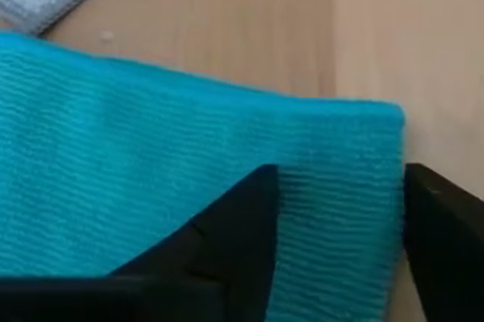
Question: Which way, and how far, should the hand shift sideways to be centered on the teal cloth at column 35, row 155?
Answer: 8.1 cm to the left

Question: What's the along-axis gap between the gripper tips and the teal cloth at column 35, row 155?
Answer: roughly 1.6 cm

